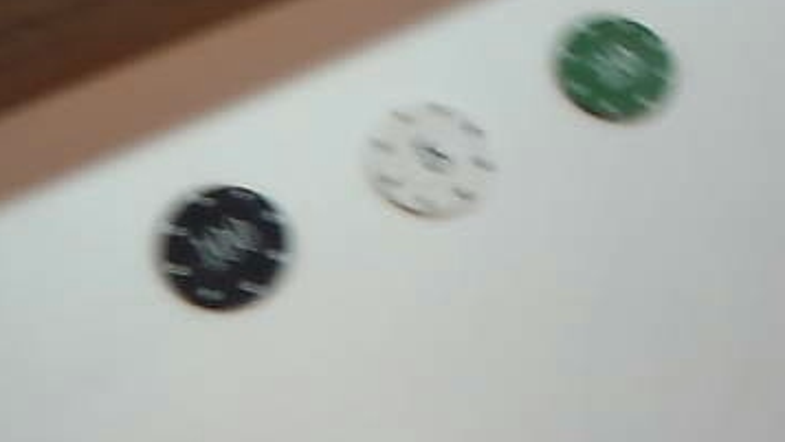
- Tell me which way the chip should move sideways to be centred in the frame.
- Left.
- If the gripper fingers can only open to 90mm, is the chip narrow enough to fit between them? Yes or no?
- Yes.
